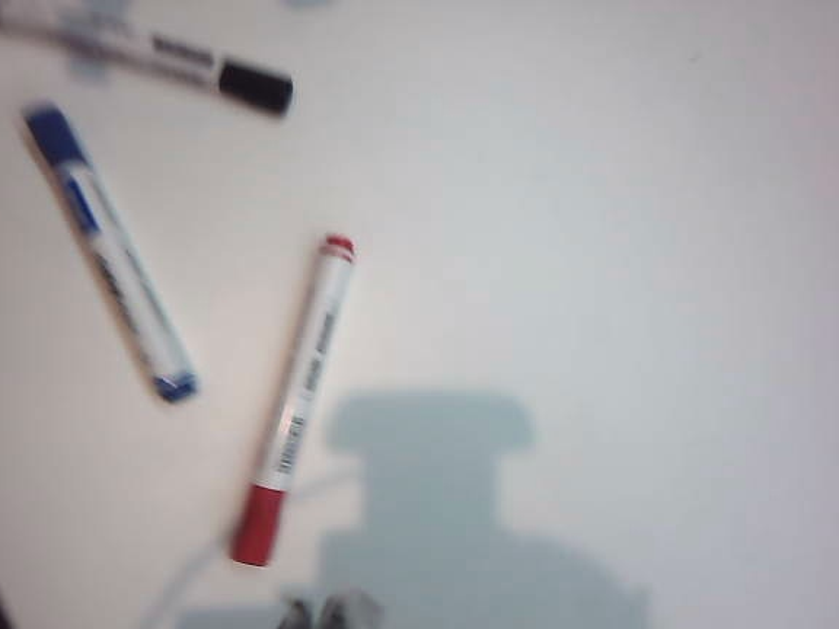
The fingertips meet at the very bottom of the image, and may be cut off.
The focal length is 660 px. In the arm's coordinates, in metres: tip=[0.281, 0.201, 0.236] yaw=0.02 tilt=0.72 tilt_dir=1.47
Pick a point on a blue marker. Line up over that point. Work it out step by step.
Blue marker: at (158, 342)
Spot straight below the gripper: (314, 503)
Offset right in the image ≈ -0.069 m
Offset up in the image ≈ 0.065 m
Image right, in the arm's axes = (cos(yaw), sin(yaw)) = (cos(0.02), sin(0.02)) = (1.000, 0.020)
Image up, in the arm's axes = (-sin(yaw), cos(yaw)) = (-0.020, 1.000)
Move = offset right × image right + offset up × image up = -0.069 × (1.000, 0.020) + 0.065 × (-0.020, 1.000) = (-0.070, 0.064) m
Goal = tip + move = (0.281, 0.201) + (-0.070, 0.064) = (0.211, 0.265) m
Distance to move = √((-0.070)² + 0.064²) = 0.095 m
Lined up already (within 0.02 m)? 0.095 ≥ 0.02, so no
